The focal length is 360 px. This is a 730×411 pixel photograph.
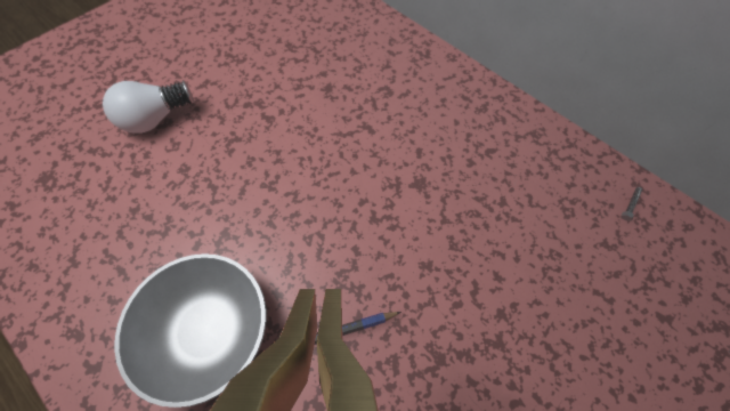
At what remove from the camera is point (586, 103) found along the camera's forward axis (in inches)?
22.32

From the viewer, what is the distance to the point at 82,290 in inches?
12.59

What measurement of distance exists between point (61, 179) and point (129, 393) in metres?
0.230

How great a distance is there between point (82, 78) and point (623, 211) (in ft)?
2.030

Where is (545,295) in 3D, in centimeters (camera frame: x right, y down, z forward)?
(16.4, 8.1, 32.7)

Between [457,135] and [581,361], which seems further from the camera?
[457,135]

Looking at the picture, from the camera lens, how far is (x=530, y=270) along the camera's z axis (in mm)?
337

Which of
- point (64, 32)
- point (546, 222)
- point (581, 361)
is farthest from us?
point (64, 32)

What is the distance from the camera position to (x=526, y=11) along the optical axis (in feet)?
1.773

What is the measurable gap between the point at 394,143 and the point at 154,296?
27.1cm

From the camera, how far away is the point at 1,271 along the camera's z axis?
0.326 m

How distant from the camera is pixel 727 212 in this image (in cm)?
52.5

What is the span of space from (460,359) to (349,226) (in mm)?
152

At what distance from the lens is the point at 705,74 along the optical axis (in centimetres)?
43.7

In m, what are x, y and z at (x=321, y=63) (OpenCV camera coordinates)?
(-0.055, -0.176, 0.447)

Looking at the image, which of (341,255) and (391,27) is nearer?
(341,255)

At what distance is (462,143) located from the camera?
39.8 cm
